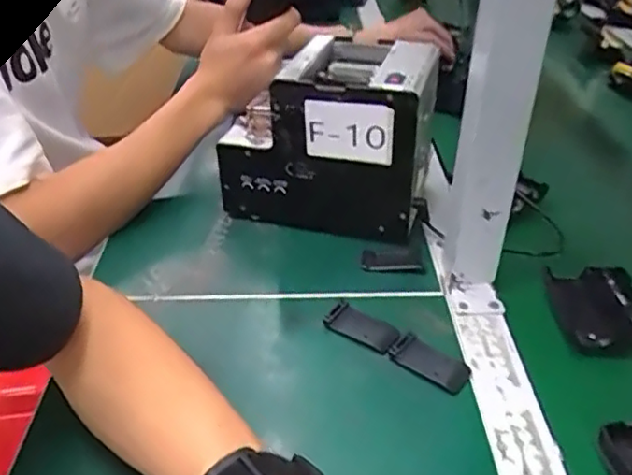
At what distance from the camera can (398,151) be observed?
52.1 centimetres

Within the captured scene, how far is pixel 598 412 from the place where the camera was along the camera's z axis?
43.7cm

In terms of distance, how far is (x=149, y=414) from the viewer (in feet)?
1.169

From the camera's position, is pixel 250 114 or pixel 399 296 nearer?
pixel 399 296

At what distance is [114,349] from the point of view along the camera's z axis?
385 mm

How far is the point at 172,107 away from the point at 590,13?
0.946 meters

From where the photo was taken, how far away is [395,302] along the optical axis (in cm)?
50.7

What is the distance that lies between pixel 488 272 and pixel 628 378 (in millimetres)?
128

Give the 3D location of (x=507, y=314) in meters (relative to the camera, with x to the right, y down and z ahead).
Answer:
(0.154, 0.062, 0.502)

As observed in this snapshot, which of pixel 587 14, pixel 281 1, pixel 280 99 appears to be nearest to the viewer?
pixel 280 99

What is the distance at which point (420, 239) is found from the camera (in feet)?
1.895

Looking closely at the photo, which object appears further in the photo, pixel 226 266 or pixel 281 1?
pixel 281 1

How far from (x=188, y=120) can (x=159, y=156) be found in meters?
0.047

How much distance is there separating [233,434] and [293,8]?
0.458 m

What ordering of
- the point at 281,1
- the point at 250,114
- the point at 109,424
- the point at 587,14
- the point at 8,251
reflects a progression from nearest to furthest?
the point at 8,251, the point at 109,424, the point at 250,114, the point at 281,1, the point at 587,14

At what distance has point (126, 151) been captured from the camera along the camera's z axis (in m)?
0.623

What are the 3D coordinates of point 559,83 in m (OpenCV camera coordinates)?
(0.414, -0.261, 1.060)

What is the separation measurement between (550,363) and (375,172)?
207mm

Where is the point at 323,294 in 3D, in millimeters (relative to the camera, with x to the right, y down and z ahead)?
(7, 47, 514)

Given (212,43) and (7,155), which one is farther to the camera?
(212,43)

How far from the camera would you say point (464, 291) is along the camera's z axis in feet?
1.688

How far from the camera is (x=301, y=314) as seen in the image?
0.498 m

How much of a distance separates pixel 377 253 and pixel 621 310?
19.9 cm
